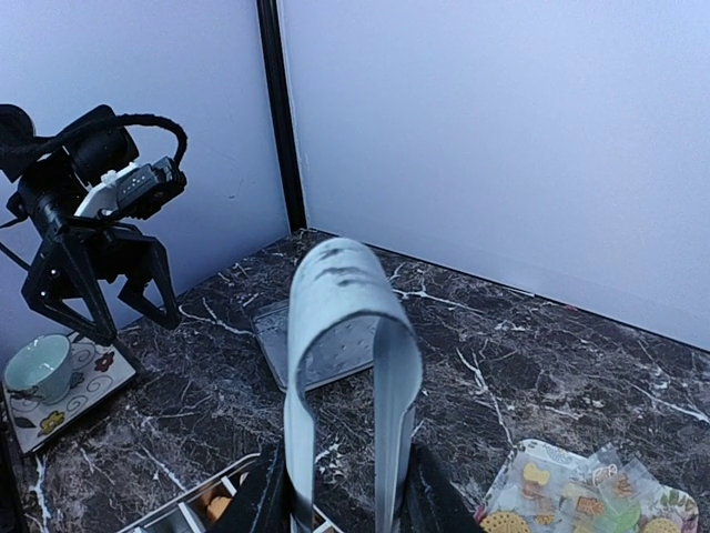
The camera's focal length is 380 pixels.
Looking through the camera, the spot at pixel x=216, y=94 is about 0.650 m away.
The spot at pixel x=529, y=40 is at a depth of 0.408 m.
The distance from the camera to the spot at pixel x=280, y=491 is 0.072 m.
